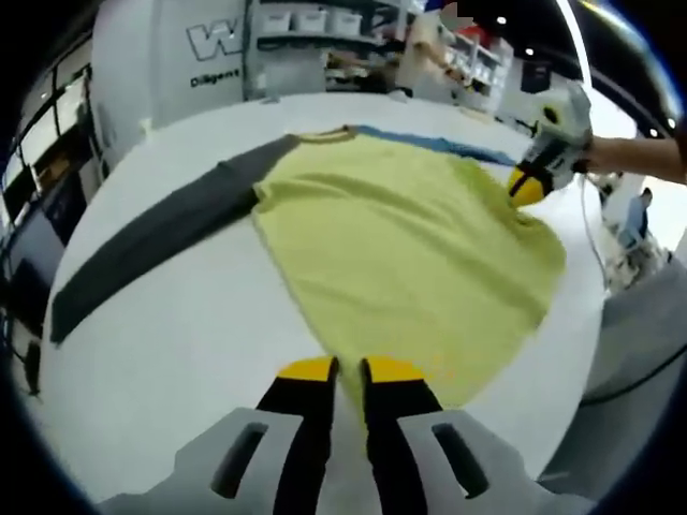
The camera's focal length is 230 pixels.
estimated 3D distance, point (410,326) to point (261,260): 121mm
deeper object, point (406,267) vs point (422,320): point (406,267)
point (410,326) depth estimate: 141mm
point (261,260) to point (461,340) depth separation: 35mm
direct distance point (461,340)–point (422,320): 32mm
